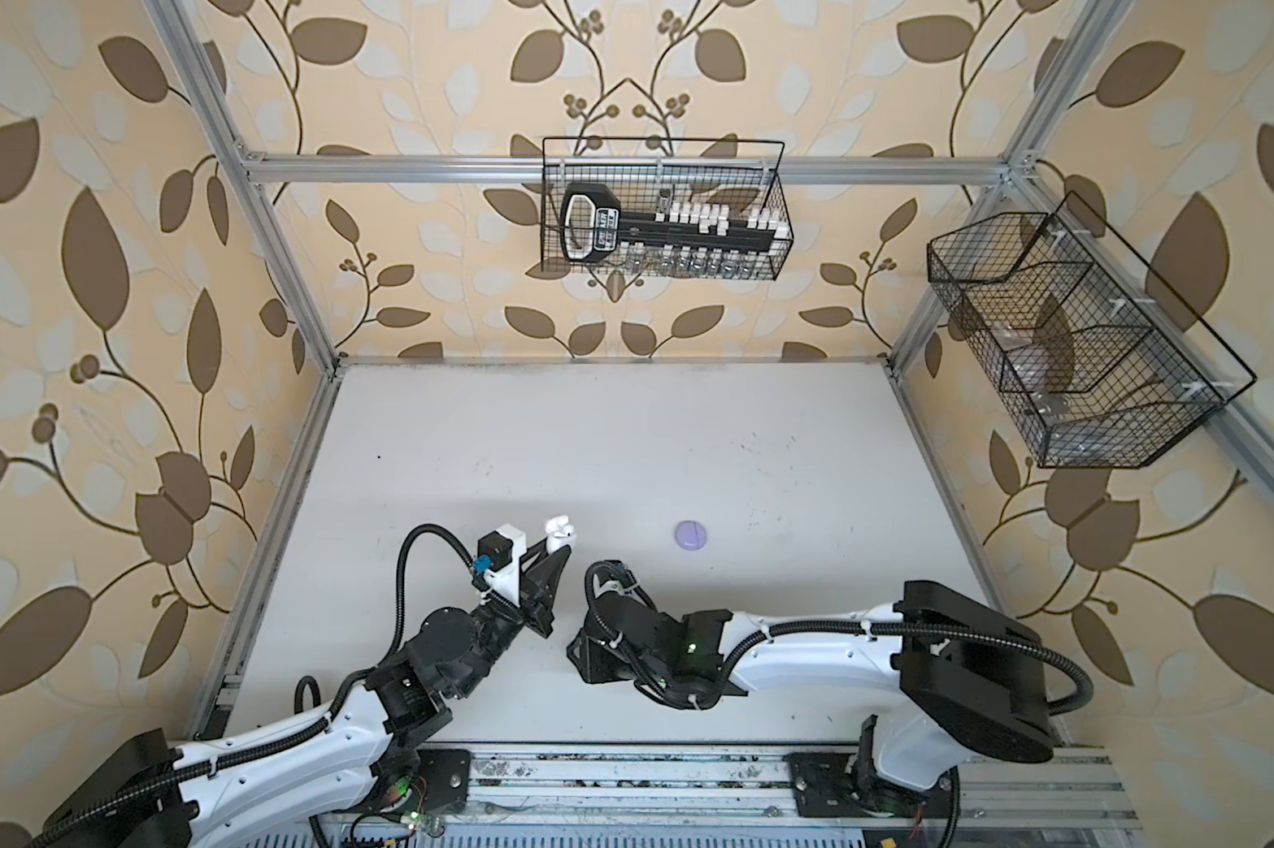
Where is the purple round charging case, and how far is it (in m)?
(692, 535), 0.964 m
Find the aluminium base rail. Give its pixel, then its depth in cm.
(507, 787), 76.3 cm
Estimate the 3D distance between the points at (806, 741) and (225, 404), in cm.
97.2
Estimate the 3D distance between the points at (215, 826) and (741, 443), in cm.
90.2
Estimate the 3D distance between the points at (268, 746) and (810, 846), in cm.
62.3
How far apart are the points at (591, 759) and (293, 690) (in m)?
0.39
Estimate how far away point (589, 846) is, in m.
0.71
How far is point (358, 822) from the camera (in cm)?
73.0
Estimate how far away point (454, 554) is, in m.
0.64
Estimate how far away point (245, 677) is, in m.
0.85
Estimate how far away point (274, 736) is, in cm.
51.7
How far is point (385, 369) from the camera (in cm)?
122.5
